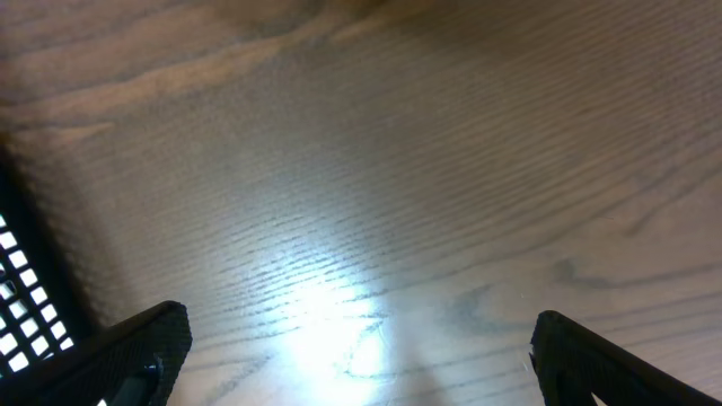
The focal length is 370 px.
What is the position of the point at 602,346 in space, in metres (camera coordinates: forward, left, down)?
(0.072, -0.049, 0.029)

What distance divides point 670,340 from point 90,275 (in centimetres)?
41.0

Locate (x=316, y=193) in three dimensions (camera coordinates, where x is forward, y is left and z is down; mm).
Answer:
(232, 26, -5)

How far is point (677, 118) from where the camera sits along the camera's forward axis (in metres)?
0.225

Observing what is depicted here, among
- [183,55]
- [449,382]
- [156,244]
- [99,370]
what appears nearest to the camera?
[99,370]

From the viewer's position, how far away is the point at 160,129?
219mm

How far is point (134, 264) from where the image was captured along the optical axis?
241mm

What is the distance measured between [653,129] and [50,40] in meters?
0.363

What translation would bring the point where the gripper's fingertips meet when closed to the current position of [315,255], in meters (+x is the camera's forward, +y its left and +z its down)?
(0.148, 0.028, 0.001)

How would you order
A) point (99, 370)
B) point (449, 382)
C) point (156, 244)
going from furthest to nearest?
point (449, 382) → point (156, 244) → point (99, 370)

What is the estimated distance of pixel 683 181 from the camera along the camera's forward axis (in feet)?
0.772

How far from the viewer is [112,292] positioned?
9.65 inches

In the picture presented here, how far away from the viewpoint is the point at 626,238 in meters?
0.244

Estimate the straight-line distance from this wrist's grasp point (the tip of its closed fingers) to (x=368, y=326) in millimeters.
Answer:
171

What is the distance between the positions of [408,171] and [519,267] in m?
0.102

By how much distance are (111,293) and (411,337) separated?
0.683 ft

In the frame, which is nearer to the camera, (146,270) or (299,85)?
(299,85)

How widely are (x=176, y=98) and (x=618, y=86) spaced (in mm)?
266

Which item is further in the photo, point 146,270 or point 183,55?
point 146,270

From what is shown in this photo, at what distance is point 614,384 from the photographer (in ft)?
0.217

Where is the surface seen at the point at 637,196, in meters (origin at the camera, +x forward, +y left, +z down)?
(0.237, -0.183, -0.003)

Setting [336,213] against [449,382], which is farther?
[449,382]

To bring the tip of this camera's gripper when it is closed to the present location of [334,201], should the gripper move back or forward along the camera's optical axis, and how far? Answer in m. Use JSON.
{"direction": "forward", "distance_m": 0.139}

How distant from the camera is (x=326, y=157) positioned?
8.91 inches

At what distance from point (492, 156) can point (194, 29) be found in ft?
0.627

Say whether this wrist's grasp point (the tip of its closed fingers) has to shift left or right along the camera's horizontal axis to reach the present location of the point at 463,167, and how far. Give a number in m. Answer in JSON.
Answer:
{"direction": "right", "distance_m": 0.066}

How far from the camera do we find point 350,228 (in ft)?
0.782
